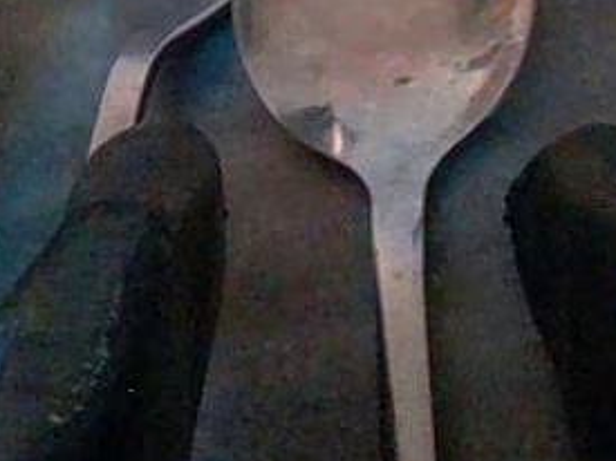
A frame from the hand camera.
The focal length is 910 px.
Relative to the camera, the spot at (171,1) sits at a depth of 13.6 centimetres.
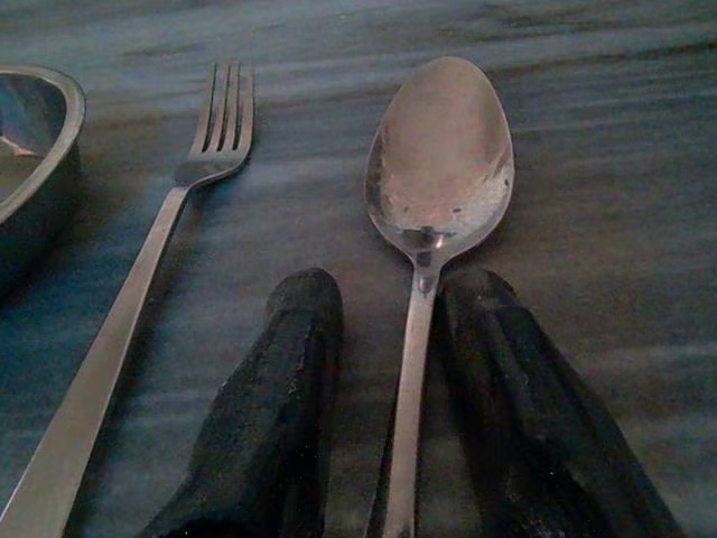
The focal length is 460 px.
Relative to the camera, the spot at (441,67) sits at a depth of 14.6 centimetres.
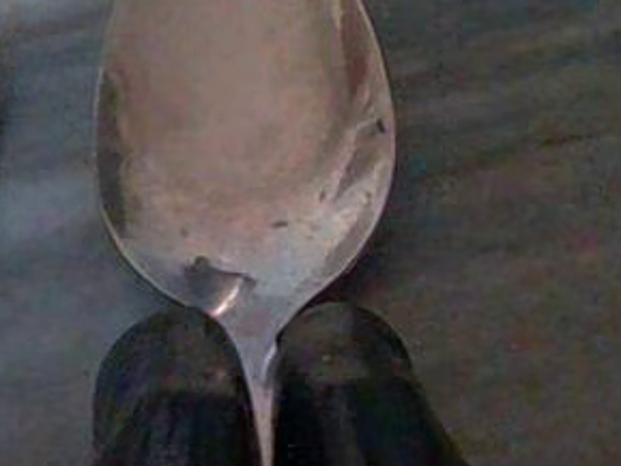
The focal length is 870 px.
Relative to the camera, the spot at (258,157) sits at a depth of 12.7 centimetres.
